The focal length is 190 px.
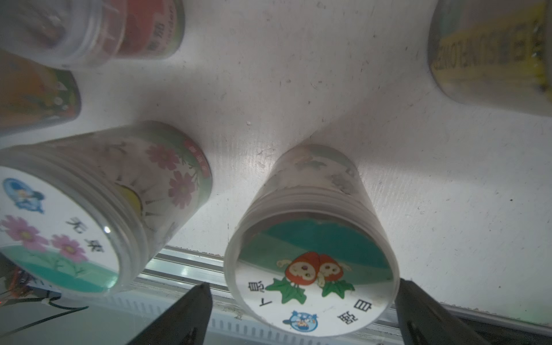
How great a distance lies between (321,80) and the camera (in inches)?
5.27

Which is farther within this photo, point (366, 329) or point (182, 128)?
point (366, 329)

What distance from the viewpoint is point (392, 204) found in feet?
0.545

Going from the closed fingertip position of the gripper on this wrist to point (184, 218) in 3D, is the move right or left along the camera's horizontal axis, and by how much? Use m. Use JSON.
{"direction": "left", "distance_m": 0.077}

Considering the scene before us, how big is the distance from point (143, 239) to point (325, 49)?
15.1cm

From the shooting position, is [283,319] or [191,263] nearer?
[283,319]

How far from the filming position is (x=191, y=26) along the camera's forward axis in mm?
128

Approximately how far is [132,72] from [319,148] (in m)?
0.149

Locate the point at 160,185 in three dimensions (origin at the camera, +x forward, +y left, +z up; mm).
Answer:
(118, 78, -3)

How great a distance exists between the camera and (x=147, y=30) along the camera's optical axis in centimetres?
10.2

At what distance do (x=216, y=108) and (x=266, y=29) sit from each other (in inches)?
2.43

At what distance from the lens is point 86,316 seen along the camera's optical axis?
0.284 meters

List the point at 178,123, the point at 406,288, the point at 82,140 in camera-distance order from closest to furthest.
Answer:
the point at 406,288 → the point at 82,140 → the point at 178,123

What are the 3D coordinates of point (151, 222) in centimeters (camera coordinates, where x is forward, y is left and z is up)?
(10.7, 7.6, -2.2)

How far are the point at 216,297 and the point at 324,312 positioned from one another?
0.201 m

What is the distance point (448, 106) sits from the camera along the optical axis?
132mm

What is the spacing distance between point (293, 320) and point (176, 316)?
0.051m

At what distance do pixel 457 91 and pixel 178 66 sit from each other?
0.593ft

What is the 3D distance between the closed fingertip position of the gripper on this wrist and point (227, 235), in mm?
122

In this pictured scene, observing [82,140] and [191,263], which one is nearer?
[82,140]

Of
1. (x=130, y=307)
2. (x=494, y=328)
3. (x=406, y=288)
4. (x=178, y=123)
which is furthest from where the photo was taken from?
(x=130, y=307)

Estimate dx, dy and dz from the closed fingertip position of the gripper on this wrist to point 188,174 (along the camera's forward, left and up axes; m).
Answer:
(0.044, 0.073, 0.054)

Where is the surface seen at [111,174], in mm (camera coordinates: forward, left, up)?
(98, 91, 3)

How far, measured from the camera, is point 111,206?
9.3 cm

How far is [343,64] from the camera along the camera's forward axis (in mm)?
129

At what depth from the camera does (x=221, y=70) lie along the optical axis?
0.137 meters

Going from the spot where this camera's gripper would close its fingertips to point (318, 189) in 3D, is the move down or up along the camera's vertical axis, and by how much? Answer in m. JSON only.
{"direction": "up", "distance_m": 0.047}
